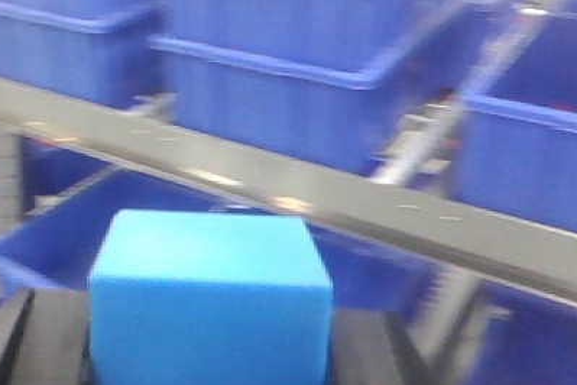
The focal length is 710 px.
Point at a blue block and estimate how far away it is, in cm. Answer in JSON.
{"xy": [210, 303], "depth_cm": 9.5}
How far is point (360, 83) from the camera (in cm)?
93.6
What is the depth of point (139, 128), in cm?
122.9
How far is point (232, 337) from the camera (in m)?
0.10
